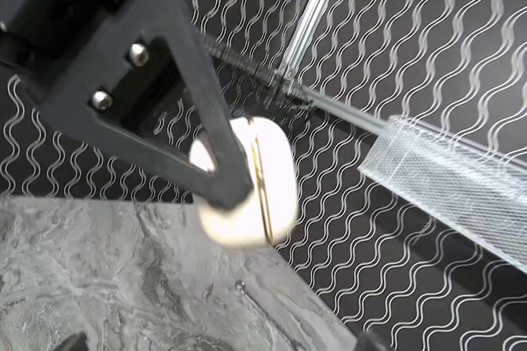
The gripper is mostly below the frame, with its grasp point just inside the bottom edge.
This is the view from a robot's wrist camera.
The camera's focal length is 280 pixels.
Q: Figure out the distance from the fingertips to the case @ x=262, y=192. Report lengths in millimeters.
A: 56 millimeters, roughly.
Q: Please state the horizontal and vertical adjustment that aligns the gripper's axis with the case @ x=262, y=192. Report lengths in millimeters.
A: It's 18 millimeters right and 37 millimeters up.
